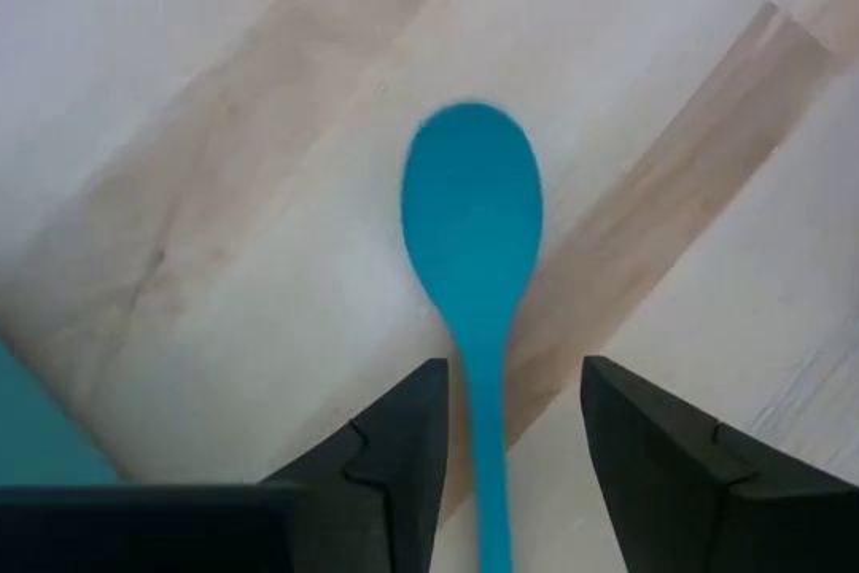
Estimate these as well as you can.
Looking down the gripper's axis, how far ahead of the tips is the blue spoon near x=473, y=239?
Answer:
1.2 inches.
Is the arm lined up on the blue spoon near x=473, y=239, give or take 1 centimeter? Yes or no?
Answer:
No.
